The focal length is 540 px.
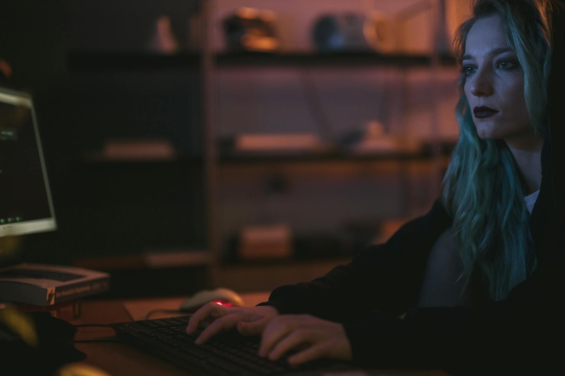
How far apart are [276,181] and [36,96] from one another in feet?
4.18

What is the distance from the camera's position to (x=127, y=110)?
2.74 m

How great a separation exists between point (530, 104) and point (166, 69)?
6.68 ft

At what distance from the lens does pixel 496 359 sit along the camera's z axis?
73 centimetres

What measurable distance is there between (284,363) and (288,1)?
8.60 ft

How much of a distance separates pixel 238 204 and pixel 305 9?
3.77ft

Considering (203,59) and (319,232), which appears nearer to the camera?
(203,59)

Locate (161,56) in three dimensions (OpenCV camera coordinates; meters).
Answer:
(-0.55, -0.60, 2.45)

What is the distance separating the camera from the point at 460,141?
1295 mm

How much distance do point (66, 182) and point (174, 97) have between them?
27.0 inches

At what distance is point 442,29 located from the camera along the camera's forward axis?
281 cm

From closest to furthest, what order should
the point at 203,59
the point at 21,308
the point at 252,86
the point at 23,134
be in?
the point at 21,308
the point at 23,134
the point at 203,59
the point at 252,86

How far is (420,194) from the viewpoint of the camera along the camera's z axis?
10.3 ft

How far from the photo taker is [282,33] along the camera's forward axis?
2.98 metres

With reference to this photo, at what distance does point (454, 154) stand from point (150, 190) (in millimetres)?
1854

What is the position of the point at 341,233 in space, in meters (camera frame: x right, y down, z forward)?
(0.33, 0.26, 3.04)

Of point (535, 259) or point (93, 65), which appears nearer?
point (535, 259)

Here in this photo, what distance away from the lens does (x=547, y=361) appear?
0.75 m

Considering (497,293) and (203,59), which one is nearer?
(497,293)

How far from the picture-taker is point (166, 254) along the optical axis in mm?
2469

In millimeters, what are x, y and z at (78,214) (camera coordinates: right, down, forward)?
(-1027, 132, 2705)

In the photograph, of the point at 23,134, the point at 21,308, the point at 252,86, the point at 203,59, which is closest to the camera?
the point at 21,308

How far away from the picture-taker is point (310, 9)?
9.87ft
